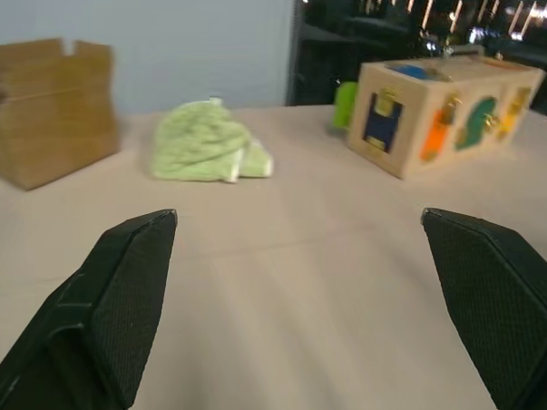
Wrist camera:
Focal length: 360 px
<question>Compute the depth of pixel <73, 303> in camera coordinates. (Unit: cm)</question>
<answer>5.9 cm</answer>
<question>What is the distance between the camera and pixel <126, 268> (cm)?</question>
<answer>6.9 cm</answer>
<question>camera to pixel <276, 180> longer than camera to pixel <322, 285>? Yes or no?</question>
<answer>Yes</answer>
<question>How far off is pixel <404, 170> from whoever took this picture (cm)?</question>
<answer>45.8 cm</answer>
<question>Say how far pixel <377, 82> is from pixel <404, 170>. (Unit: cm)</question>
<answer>11.8 cm</answer>
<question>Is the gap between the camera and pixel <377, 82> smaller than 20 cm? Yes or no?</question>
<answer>No</answer>
